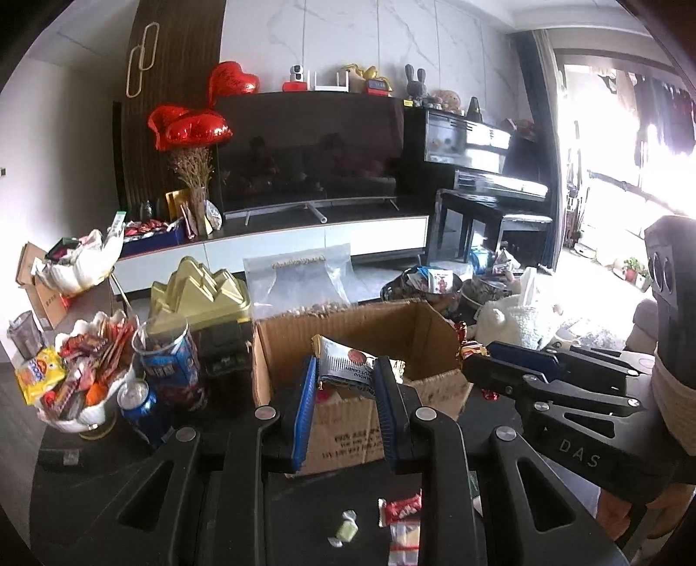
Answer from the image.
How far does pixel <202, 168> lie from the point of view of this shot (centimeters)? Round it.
approximately 122 centimeters
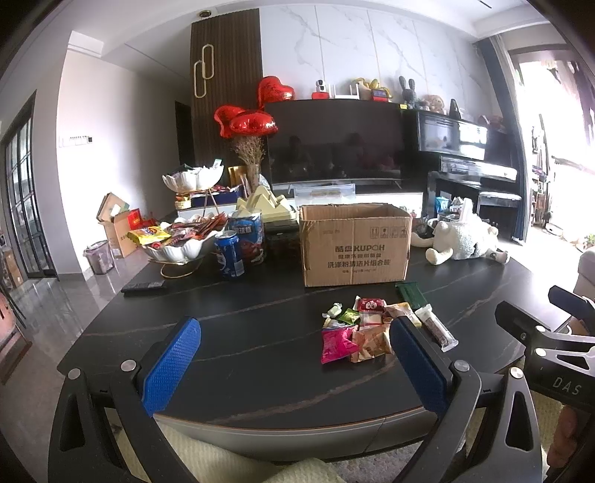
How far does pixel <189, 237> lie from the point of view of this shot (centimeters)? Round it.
approximately 55 centimeters
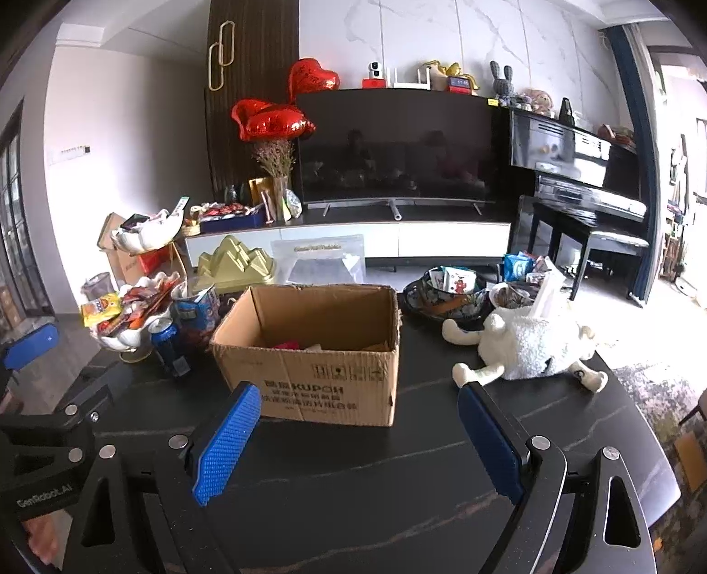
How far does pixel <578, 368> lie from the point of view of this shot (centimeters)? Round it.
approximately 38 centimeters
